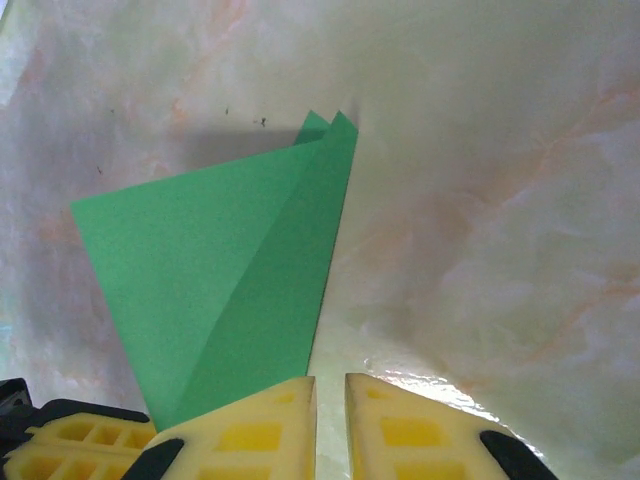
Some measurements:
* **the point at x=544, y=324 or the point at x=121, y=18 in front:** The point at x=544, y=324
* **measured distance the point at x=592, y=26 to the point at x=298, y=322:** 0.10 metres
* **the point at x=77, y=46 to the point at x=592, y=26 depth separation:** 0.11 metres
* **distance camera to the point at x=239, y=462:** 0.06 metres
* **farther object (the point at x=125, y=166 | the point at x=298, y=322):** The point at x=125, y=166
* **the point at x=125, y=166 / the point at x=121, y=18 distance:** 0.06 metres
